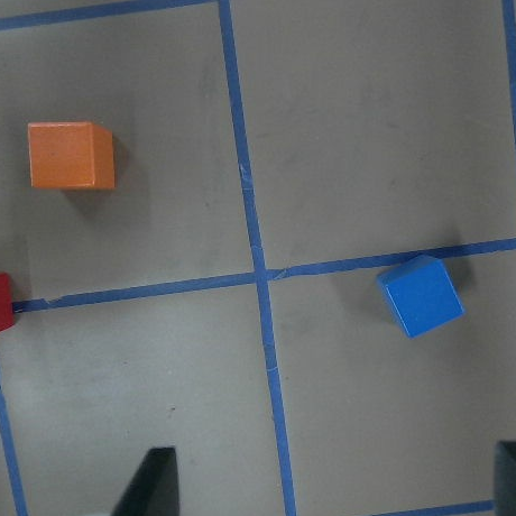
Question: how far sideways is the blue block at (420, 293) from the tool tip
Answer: The side-to-side move that centers the gripper on the blue block at (420, 293) is 8.6 centimeters right.

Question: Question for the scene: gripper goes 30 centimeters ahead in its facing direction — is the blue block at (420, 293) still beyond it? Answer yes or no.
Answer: no

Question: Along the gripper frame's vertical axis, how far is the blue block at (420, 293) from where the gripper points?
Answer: In the wrist view, the vertical jog that puts the tool tip in line with the blue block at (420, 293) is 1.0 centimeters up.

